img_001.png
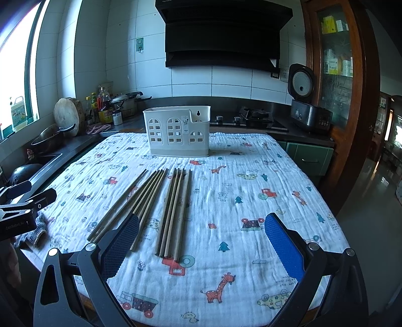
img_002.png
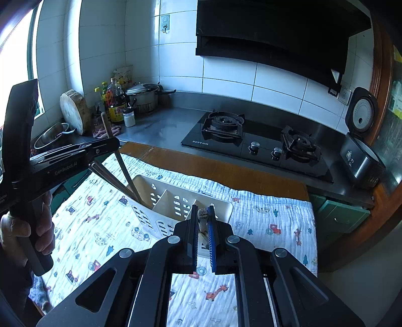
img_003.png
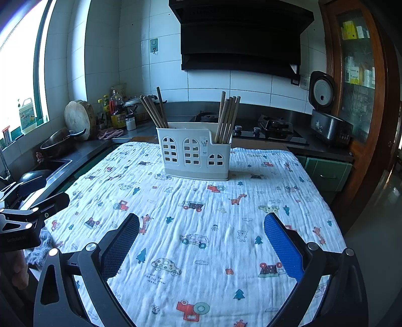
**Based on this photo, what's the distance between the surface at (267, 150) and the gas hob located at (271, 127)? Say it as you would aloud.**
thirty-nine centimetres

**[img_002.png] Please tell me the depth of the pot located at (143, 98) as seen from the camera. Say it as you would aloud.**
eighty-six centimetres

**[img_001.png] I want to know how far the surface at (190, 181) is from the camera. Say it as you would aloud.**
thirty-five centimetres

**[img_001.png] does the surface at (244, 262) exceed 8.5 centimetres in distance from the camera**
yep

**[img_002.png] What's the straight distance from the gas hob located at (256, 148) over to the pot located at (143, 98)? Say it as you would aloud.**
seventy-four centimetres

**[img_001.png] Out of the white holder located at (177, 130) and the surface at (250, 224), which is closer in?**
the surface at (250, 224)

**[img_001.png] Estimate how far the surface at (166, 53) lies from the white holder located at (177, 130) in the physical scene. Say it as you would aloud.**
ninety-six centimetres

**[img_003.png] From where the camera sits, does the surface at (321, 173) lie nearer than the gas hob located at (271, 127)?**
yep

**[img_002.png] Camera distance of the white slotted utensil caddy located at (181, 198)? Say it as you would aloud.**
twenty-nine centimetres

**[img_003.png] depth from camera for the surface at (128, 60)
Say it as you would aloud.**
one hundred centimetres

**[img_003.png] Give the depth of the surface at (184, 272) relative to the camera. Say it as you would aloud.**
twenty-one centimetres

